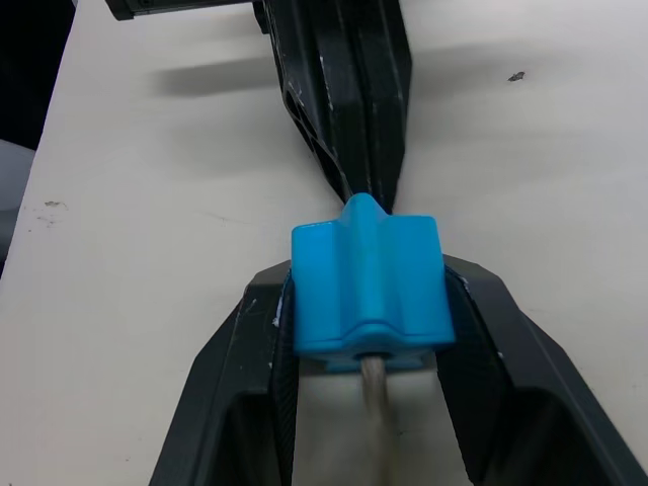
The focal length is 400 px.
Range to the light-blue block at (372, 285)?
7.3 centimeters from the camera.
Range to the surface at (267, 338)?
6.4 centimeters from the camera.
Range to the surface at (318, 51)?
9.6 centimeters from the camera.
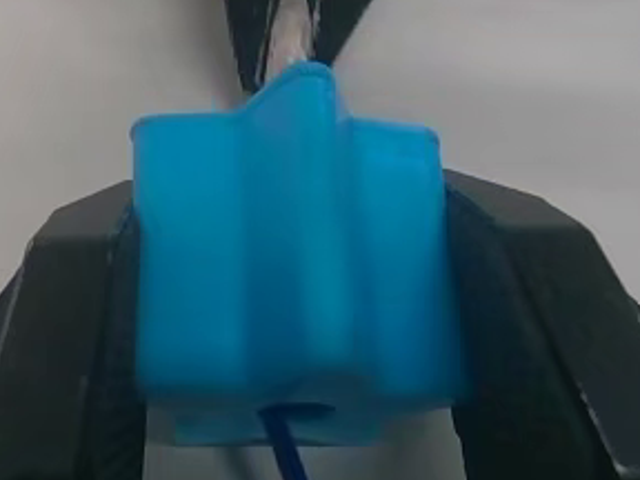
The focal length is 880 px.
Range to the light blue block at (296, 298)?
7.9 centimeters from the camera.
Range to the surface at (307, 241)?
8.0 centimeters from the camera.
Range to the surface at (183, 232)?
8.3 centimeters from the camera.
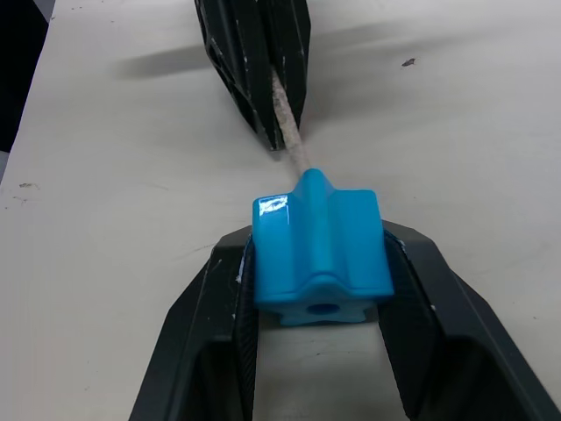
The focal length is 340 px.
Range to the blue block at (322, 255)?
7.3 centimeters from the camera.
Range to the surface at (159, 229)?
10.9 centimeters from the camera.
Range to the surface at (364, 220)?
8.1 centimeters from the camera.
